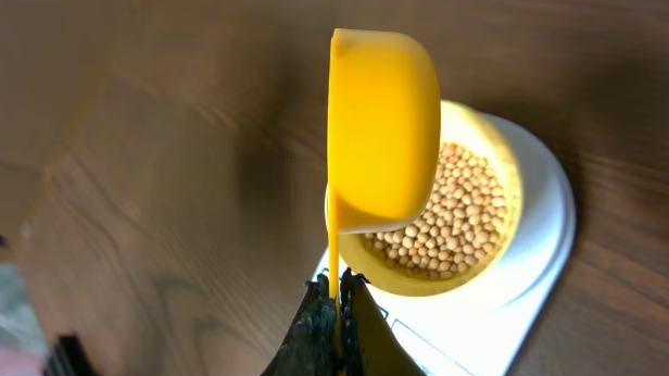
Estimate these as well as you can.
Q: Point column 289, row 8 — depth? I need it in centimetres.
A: 44.9 cm
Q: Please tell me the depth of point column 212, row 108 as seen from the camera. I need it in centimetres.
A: 48.2 cm
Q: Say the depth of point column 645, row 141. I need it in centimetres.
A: 22.4 cm
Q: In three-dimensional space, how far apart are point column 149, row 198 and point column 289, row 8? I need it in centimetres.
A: 33.2 cm
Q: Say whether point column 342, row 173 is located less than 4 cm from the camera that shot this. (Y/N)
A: N
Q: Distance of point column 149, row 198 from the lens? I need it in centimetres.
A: 51.0 cm
